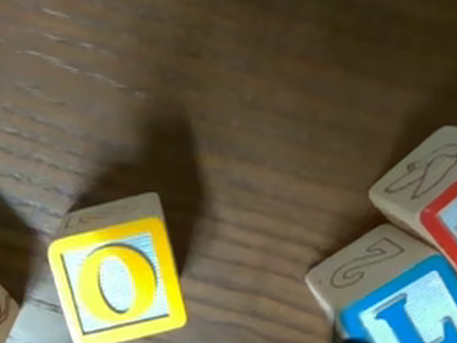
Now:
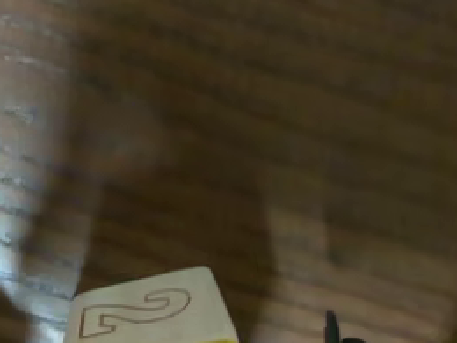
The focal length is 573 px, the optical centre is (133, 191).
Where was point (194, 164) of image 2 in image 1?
[144, 121]
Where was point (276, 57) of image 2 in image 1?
[196, 46]
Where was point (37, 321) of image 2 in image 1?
[39, 233]
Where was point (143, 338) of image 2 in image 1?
[104, 223]
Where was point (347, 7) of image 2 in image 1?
[242, 13]
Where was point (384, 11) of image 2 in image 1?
[267, 14]
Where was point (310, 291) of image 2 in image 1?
[229, 210]
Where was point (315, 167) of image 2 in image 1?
[228, 122]
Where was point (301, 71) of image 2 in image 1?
[214, 56]
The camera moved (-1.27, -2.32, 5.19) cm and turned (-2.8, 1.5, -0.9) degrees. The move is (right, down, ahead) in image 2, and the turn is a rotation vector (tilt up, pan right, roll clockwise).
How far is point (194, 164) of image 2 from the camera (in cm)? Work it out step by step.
Match in image 1: (144, 121)
Lens distortion: small
With the camera's turn undone = (144, 121) rotated by (2.8, -1.5, 0.9) degrees = (130, 92)
Disparity in y = 92 - 164 = -72 px
Pixels from centre = 92 - 191 = -99 px
Depth = (focal length * move down - pixels from centre * move ahead) / disparity = (573 * (-2.32) - (-99) * 5.19) / (-72) = (-1329.36 - (-513.81)) / (-72) = -815.55 / (-72) = 11.3 cm
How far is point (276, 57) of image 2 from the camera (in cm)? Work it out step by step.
Match in image 1: (196, 46)
Lens distortion: small
With the camera's turn undone = (196, 46) rotated by (2.8, -1.5, 0.9) degrees = (184, 17)
Disparity in x = 184 - 276 = -92 px
Pixels from centre = 184 - 133 = 51 px
Depth = (focal length * move right - pixels from centre * move ahead) / disparity = (573 * (-1.27) - 51 * 5.19) / (-92) = (-727.71 - 264.69) / (-92) = -992.4 / (-92) = 10.8 cm
